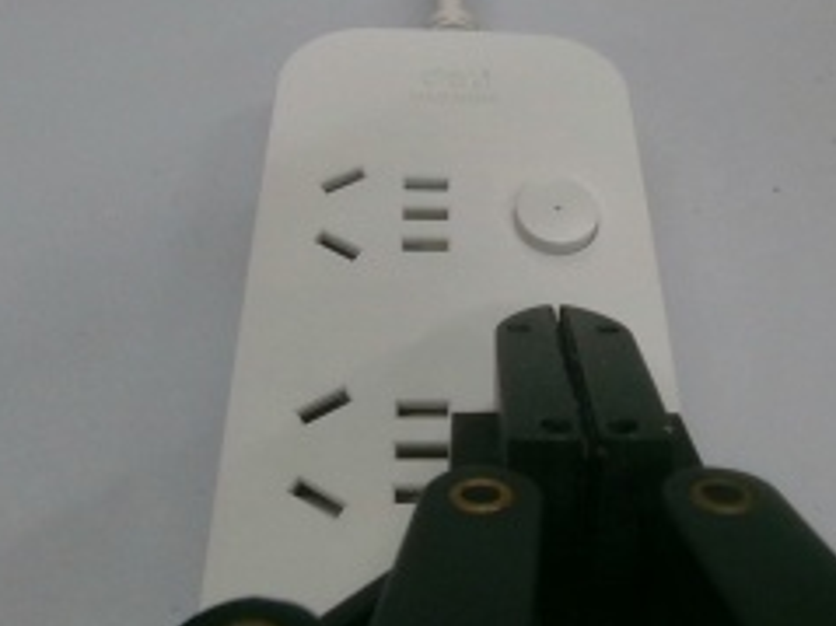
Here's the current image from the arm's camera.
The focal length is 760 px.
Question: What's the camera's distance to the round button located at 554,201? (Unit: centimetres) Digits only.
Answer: 12.9

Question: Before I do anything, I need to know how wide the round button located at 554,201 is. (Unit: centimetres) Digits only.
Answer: 1.4

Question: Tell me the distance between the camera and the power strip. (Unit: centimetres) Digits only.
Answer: 12.9

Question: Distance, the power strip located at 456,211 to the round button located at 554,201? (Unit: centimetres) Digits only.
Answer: 1.7

